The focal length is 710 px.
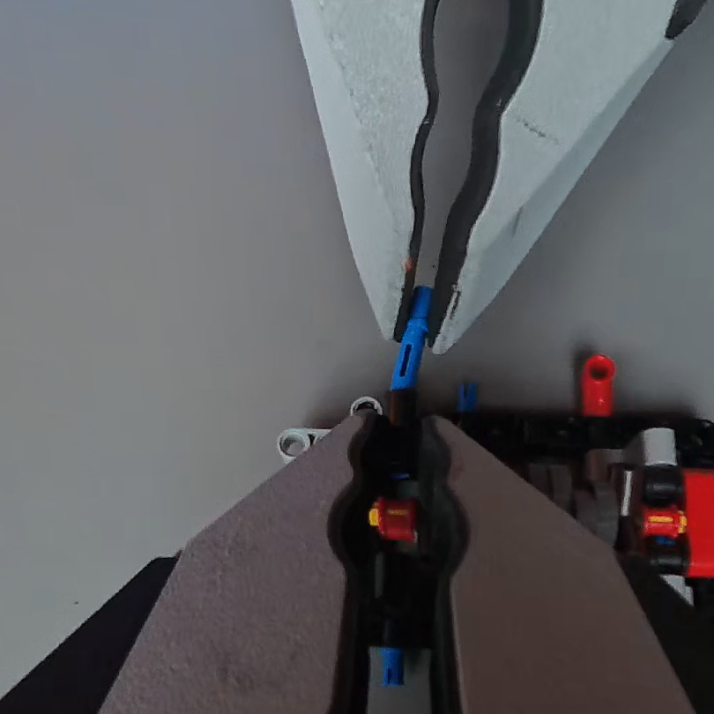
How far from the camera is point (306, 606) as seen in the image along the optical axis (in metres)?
0.084

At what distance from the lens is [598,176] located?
20.8 cm

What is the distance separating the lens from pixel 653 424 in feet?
0.552

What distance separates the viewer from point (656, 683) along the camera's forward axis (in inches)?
2.75

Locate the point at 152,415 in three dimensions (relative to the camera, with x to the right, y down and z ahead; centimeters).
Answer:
(-5.0, 1.7, 17.9)

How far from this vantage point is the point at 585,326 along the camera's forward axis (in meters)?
0.188

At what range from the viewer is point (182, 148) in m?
0.212

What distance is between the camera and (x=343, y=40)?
0.405 ft

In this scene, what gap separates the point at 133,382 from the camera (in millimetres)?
183

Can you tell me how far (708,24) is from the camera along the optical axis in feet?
0.756
